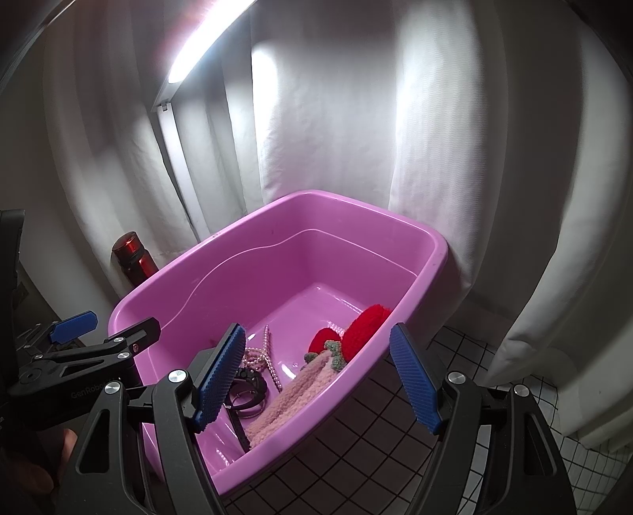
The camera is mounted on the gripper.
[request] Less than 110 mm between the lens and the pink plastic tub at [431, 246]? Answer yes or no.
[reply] No.
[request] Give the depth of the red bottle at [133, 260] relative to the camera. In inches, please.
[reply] ~14.5 in.
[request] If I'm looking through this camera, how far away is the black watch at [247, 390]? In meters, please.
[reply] ~0.317 m.
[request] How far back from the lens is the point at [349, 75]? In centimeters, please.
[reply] ~25.1 cm.
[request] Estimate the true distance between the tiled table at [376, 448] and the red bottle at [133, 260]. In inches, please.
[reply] ~20.2 in.
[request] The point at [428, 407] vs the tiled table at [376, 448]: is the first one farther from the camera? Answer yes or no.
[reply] No.
